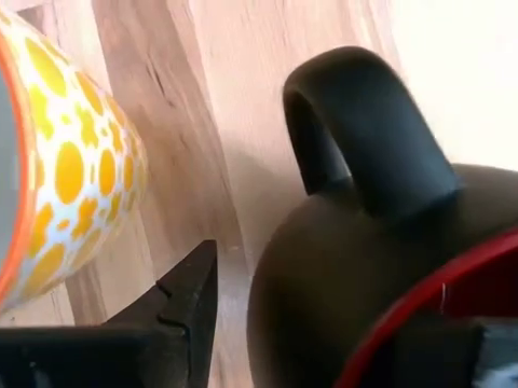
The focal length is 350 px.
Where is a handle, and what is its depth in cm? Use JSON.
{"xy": [359, 120], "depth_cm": 6.9}
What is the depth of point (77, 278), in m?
0.168
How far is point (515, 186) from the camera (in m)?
0.065
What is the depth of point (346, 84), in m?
0.071
